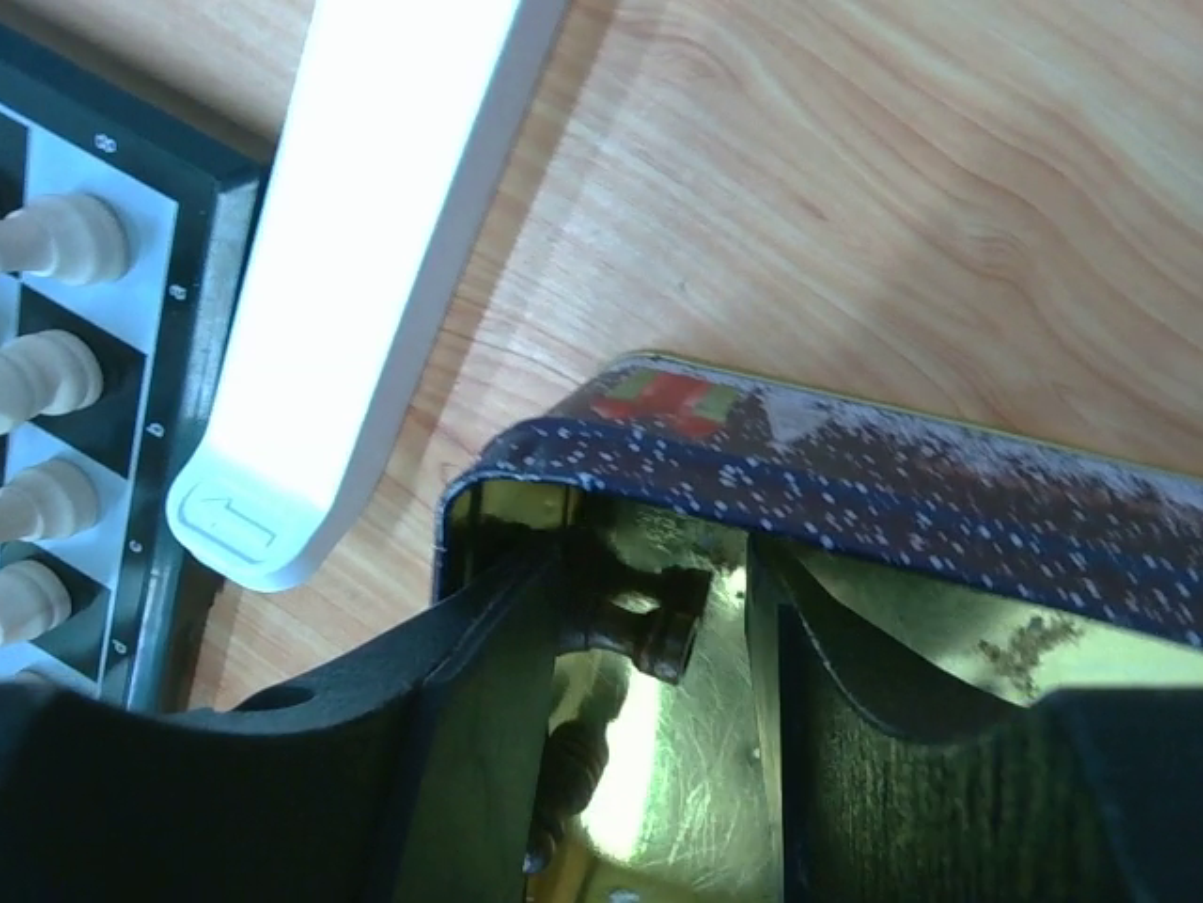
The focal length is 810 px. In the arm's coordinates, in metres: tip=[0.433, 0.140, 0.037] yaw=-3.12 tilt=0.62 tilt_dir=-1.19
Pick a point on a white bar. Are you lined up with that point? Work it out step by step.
White bar: pixel (418, 70)
Spot straight below the gripper: (655, 547)
Error right in the image ≈ -0.032 m
Error up in the image ≈ 0.081 m
Image right, in the arm's axes = (cos(yaw), sin(yaw)) = (cos(-3.12), sin(-3.12)) = (-1.000, -0.022)
Image up, in the arm's axes = (-sin(yaw), cos(yaw)) = (0.022, -1.000)
Move = error right × image right + error up × image up = -0.032 × (-1.000, -0.022) + 0.081 × (0.022, -1.000) = (0.034, -0.080) m
New position = tip + move = (0.433, 0.140) + (0.034, -0.080) = (0.467, 0.060) m
Distance to move = √(0.034² + (-0.080)²) = 0.087 m
Lined up (within 0.02 m)? 0.087 ≥ 0.02, so no
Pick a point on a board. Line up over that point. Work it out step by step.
Board: pixel (8, 111)
Spot straight below the gripper: (655, 547)
Error right in the image ≈ -0.120 m
Error up in the image ≈ 0.078 m
Image right, in the arm's axes = (cos(yaw), sin(yaw)) = (cos(-3.12), sin(-3.12)) = (-1.000, -0.022)
Image up, in the arm's axes = (-sin(yaw), cos(yaw)) = (0.022, -1.000)
Move = error right × image right + error up × image up = -0.120 × (-1.000, -0.022) + 0.078 × (0.022, -1.000) = (0.122, -0.075) m
New position = tip + move = (0.433, 0.140) + (0.122, -0.075) = (0.555, 0.065) m
Distance to move = √(0.122² + (-0.075)²) = 0.143 m
Lined up already (within 0.02 m)? 0.143 ≥ 0.02, so no
